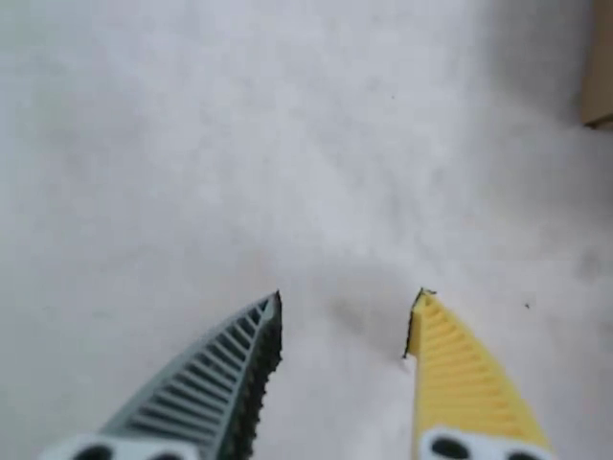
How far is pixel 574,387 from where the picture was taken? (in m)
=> ~0.138 m
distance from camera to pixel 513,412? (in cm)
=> ~8.4 cm
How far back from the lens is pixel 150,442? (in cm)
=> ~7.6 cm
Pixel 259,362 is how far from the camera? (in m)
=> ~0.102 m
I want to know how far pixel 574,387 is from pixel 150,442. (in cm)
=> ~12.9 cm
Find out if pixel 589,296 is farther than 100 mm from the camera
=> yes
